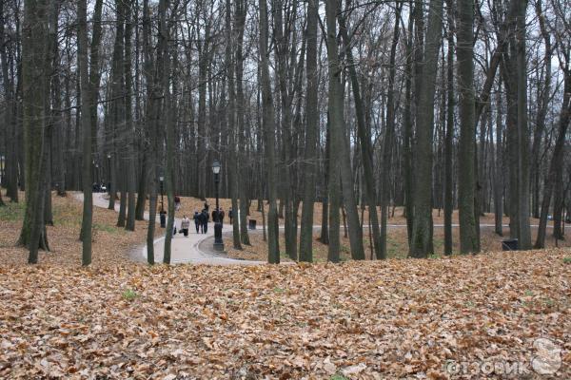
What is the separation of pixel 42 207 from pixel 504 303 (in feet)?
34.0

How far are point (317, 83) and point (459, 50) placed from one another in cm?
399

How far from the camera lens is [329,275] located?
10.1 metres

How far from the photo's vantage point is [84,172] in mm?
12391

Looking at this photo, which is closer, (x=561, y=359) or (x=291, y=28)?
(x=561, y=359)

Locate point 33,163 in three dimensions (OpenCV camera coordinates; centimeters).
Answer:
(-663, -69, 1512)

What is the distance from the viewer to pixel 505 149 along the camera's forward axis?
3284cm

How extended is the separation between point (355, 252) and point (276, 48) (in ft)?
29.1

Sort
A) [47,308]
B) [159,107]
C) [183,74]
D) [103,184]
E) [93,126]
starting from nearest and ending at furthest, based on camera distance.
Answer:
[47,308]
[183,74]
[159,107]
[93,126]
[103,184]

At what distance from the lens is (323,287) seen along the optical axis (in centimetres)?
887

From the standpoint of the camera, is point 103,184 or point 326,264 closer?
point 326,264

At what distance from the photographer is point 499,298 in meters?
8.01

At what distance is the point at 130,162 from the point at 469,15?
17624mm

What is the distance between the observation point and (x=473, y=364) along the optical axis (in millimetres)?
5648

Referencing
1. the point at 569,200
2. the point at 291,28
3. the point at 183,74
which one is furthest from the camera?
the point at 569,200

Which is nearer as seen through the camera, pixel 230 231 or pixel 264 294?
pixel 264 294

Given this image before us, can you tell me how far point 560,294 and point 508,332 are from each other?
7.07 ft

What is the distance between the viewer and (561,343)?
616 centimetres

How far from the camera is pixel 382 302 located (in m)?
7.90

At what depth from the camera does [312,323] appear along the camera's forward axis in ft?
22.4

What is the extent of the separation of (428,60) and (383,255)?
8.69m

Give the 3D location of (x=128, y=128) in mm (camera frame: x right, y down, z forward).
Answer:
(-5342, -2095, 19594)

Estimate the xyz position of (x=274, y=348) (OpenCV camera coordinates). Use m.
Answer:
(-0.11, 1.63, 5.90)
